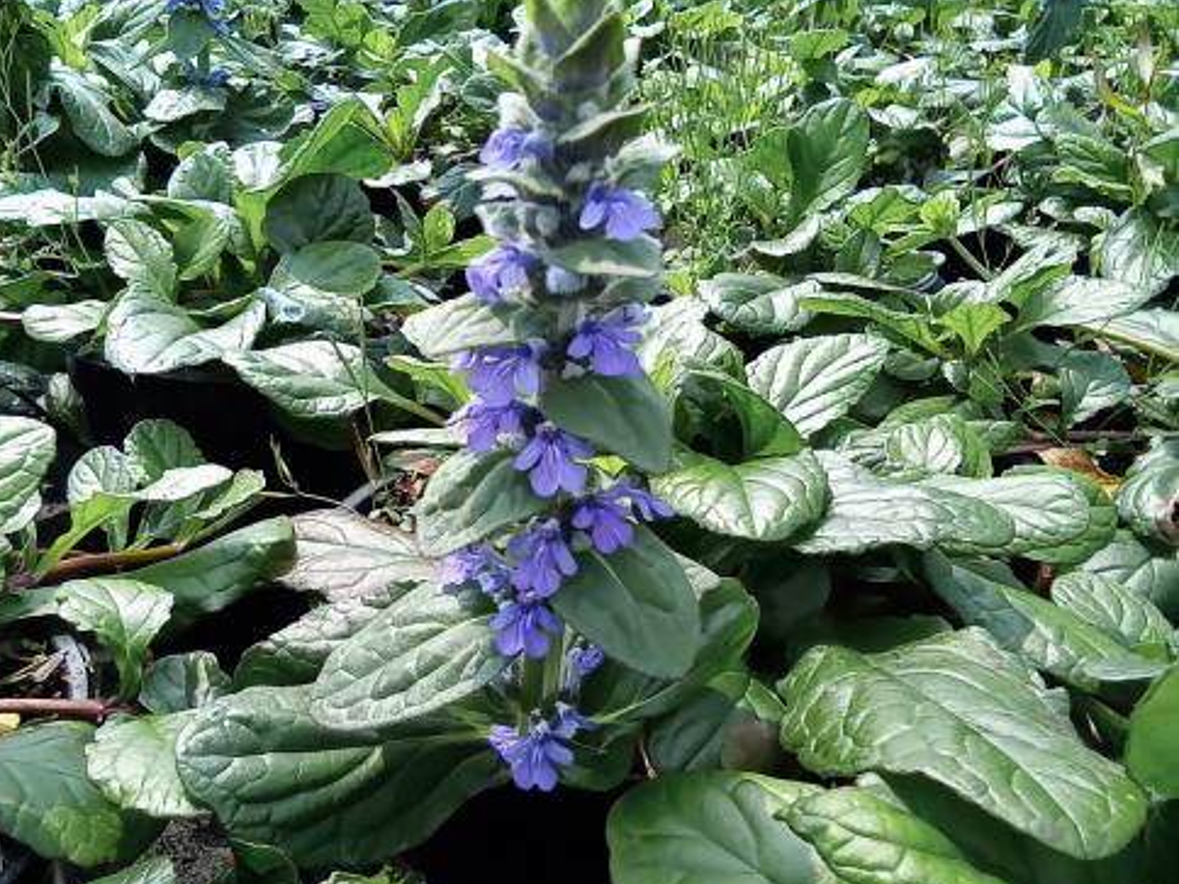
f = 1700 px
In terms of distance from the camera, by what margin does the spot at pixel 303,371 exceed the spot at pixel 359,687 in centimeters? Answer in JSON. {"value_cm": 12.0}
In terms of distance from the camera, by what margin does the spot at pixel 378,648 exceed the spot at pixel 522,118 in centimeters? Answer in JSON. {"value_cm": 3.9}
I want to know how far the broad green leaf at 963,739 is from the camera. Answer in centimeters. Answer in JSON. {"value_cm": 26.3}
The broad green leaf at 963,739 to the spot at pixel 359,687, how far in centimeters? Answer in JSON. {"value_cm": 9.4}
